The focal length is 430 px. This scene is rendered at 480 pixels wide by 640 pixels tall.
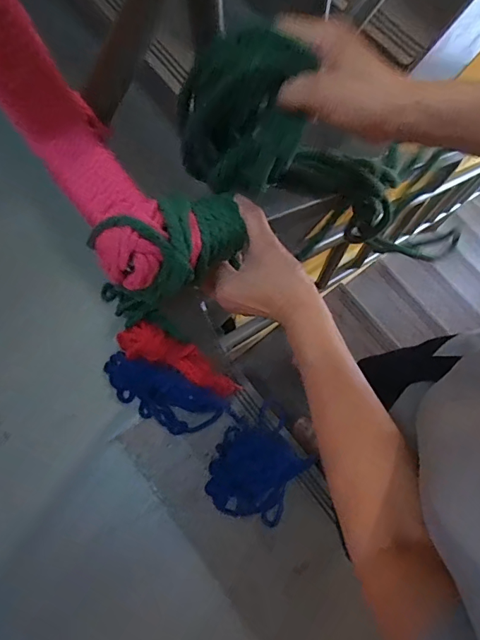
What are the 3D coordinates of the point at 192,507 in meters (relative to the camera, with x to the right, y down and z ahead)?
(-0.125, 0.493, 1.140)

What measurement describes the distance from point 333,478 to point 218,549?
92.7 cm

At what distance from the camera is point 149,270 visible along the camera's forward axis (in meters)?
0.330

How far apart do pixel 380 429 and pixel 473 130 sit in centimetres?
23.9

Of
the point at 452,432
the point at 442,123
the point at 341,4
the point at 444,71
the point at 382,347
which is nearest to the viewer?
the point at 452,432

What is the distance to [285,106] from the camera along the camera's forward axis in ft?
1.146

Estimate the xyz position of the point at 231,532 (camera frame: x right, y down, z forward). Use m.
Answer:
(-0.021, 0.557, 1.134)

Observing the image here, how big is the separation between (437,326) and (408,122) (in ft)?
5.113

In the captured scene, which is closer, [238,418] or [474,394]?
[474,394]

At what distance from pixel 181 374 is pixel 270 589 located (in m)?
0.589

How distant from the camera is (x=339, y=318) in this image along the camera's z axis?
1532 millimetres

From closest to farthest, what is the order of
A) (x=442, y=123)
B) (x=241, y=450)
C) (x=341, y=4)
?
1. (x=442, y=123)
2. (x=341, y=4)
3. (x=241, y=450)

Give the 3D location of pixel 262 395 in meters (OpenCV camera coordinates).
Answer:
(0.061, 0.207, 1.195)

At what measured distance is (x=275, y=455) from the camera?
3.699 feet

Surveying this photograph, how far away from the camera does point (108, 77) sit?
37.9cm

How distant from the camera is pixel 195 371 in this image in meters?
1.133

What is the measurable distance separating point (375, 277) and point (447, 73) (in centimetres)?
94.7

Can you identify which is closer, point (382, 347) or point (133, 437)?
point (133, 437)

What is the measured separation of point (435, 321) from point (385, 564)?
64.24 inches

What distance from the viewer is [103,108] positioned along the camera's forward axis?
1.295 ft

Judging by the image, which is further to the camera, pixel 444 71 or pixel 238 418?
pixel 238 418

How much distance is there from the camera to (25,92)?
0.328m

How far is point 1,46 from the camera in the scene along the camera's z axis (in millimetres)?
301
